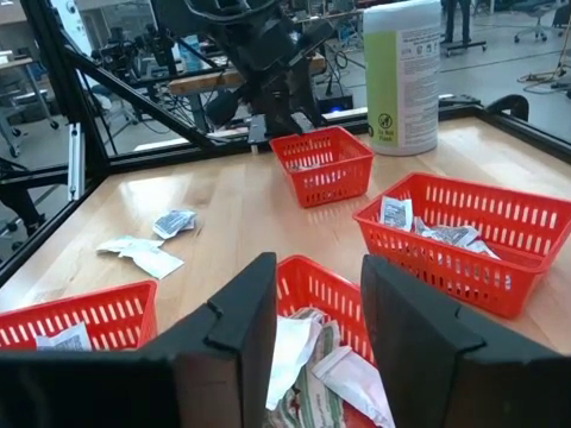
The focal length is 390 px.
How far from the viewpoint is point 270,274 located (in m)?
0.090

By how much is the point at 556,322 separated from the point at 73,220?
0.608 meters

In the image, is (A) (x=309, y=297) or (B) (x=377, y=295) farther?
(A) (x=309, y=297)

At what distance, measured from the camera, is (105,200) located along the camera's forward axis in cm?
64.4

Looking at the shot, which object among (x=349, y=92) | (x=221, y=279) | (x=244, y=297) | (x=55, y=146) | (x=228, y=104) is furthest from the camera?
(x=55, y=146)

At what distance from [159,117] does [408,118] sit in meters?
0.462

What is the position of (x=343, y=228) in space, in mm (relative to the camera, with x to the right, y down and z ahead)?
(66, 17, 443)

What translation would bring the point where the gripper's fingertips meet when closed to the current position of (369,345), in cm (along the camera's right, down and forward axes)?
(4.8, 7.2, 15.8)

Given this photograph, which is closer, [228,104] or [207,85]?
[228,104]

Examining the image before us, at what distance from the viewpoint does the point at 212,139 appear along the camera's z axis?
2.455ft

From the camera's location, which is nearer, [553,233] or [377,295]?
[377,295]

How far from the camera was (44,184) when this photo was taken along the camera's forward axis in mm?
702

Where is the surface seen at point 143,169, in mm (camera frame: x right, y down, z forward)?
(-276, -87, 752)

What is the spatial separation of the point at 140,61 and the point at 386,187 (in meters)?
2.033

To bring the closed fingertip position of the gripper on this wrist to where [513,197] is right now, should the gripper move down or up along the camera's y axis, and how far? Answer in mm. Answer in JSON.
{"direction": "up", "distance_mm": 33}

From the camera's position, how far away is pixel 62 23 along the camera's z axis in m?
0.666

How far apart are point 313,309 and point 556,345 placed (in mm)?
168

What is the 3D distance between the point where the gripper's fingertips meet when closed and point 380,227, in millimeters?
245

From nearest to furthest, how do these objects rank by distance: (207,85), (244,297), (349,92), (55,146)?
(244,297)
(207,85)
(349,92)
(55,146)

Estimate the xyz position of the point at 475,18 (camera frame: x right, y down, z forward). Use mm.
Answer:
(2099, -2164, 4263)

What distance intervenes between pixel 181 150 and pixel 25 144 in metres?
3.371

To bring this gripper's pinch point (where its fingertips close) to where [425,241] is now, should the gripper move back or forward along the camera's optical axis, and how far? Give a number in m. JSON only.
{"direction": "forward", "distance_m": 0.208}

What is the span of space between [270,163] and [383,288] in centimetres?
59.1

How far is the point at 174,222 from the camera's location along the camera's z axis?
501mm

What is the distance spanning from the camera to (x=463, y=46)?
12.578ft

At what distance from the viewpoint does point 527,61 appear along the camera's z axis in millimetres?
3295

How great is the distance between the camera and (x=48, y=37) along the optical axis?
63.8cm
